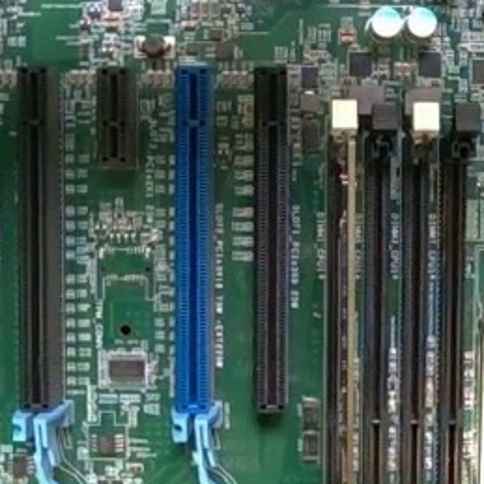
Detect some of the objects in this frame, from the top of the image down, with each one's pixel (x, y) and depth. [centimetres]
- black expansion slot: [271, 105]; 19.3 cm
- black expansion slot: [42, 284]; 19.8 cm

